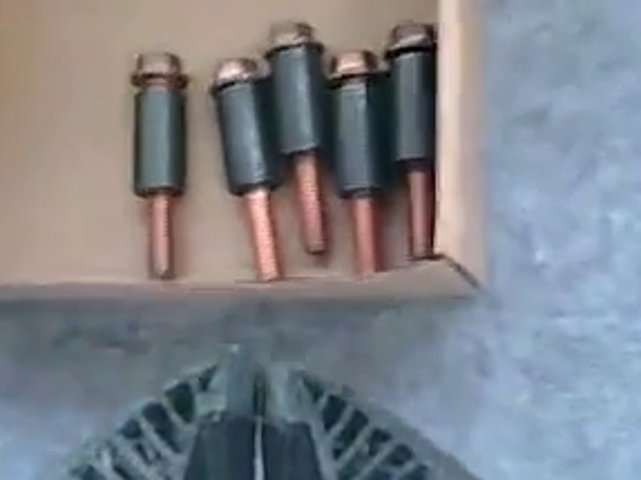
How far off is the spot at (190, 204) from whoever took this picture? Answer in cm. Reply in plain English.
Around 35.4 cm.
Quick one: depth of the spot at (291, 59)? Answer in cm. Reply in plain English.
The depth is 33.5 cm.
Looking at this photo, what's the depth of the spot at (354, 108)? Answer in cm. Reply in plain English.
It's 32.7 cm away.
